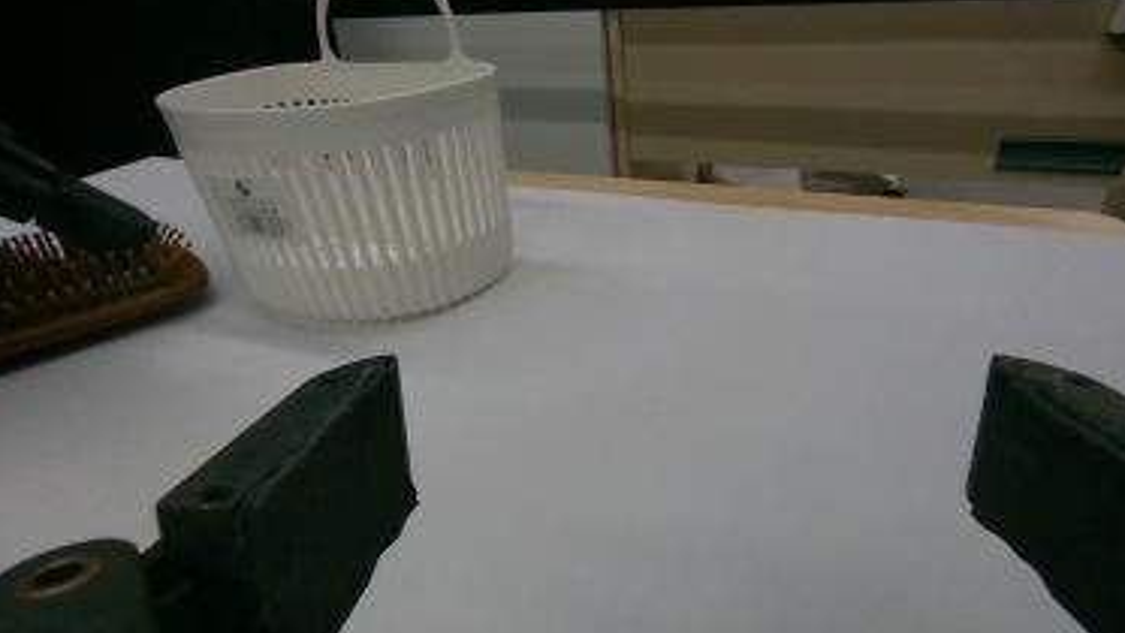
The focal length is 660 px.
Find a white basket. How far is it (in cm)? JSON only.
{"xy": [345, 155], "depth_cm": 26.7}
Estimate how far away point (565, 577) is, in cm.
17.8
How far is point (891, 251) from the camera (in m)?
0.346
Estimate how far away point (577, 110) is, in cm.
150.4
